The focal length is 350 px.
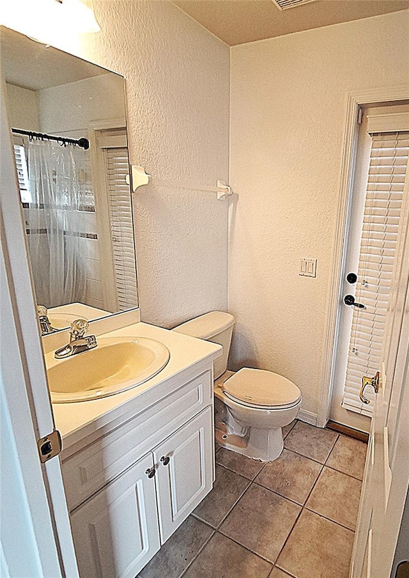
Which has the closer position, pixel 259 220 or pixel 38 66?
pixel 38 66

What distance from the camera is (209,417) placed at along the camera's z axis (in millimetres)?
1515

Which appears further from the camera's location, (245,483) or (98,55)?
(245,483)

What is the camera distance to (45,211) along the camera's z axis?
4.31 ft

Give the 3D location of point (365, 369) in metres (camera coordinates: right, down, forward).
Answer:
(0.96, 0.48, 2.08)

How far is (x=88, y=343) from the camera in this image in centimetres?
139

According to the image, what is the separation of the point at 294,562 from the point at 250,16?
2.49 meters

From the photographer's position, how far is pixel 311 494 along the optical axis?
176cm

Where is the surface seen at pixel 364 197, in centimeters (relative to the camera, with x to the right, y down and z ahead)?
(89, -51, 193)

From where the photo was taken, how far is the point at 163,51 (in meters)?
1.64

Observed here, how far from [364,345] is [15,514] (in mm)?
1930

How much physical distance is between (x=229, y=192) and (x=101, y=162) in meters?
0.91

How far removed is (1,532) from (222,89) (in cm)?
223

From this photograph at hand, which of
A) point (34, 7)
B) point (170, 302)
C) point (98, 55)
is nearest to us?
point (34, 7)

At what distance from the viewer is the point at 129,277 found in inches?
66.1

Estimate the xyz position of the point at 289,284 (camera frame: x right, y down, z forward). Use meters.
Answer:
(0.54, -0.03, 2.20)

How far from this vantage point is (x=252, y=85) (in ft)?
6.76

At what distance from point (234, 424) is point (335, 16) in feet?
7.27

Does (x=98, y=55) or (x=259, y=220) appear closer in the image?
(x=98, y=55)

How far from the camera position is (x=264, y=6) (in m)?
1.61

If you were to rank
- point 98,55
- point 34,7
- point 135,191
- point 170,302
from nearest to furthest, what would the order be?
point 34,7 < point 98,55 < point 135,191 < point 170,302

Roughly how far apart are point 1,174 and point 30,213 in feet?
2.72

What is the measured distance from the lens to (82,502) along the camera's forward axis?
1.02 meters
